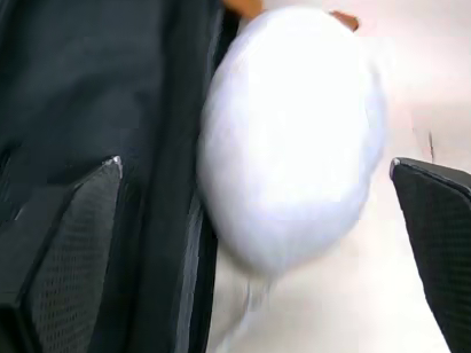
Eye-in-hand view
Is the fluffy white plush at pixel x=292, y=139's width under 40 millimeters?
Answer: Nope.
